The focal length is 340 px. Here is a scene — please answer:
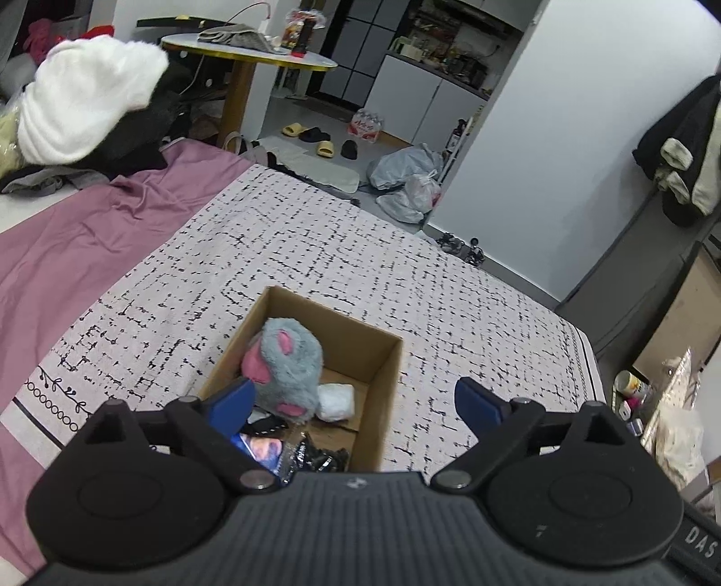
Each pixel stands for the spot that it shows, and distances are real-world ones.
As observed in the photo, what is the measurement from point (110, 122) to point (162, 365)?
51.3 centimetres

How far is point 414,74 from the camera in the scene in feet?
7.139

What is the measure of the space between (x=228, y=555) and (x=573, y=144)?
1.718 meters

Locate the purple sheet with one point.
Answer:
[59,253]

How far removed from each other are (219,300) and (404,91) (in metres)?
2.583

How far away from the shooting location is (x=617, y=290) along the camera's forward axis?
1.245 m

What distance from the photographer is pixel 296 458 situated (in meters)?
0.284

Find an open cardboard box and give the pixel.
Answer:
(383,374)

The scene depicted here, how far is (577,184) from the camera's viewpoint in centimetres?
129.0

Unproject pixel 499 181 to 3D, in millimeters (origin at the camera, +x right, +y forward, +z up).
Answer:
(684, 1435, 574)

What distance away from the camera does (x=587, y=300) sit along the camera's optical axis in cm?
145.7

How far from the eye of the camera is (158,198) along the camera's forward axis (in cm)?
51.8

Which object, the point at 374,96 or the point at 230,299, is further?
the point at 374,96

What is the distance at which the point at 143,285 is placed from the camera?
1.323ft

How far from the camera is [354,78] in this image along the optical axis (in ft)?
9.046

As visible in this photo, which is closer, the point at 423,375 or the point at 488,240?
the point at 423,375

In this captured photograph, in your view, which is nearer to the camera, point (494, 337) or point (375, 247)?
point (494, 337)

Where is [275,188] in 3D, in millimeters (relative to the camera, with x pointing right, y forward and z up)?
(-173, 674, 241)

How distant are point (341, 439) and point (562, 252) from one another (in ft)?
5.470

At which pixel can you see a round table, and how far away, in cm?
(244,54), 60.1 cm
